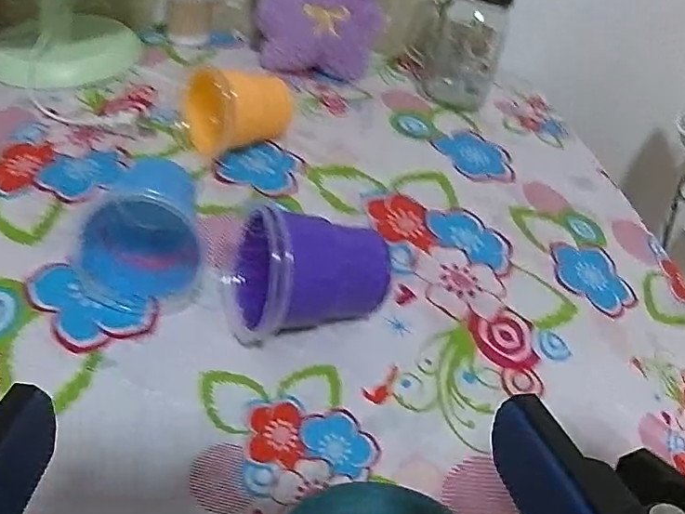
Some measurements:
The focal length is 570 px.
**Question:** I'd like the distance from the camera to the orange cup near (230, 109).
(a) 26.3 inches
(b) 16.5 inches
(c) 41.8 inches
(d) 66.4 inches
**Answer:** b

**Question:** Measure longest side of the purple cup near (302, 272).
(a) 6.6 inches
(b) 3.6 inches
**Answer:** b

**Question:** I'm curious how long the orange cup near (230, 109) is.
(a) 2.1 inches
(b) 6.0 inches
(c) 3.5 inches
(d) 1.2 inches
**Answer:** c

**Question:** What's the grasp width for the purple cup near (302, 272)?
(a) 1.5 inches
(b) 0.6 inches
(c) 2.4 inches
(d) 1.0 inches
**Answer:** c

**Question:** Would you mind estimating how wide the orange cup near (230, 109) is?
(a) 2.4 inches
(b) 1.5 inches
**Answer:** a

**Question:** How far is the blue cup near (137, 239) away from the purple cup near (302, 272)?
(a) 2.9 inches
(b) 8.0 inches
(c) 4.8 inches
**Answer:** c

